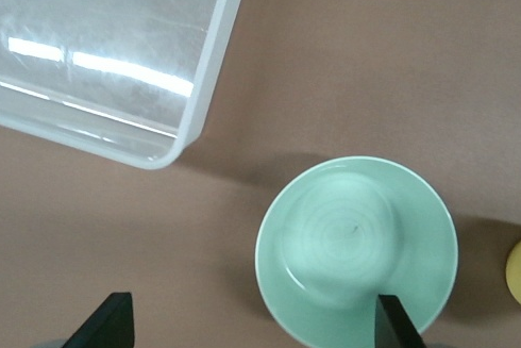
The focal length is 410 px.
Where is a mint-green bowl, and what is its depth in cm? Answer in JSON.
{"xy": [357, 230], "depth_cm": 28.2}
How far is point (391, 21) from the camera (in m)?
0.278
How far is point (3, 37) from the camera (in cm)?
26.8
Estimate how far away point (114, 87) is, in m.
0.272
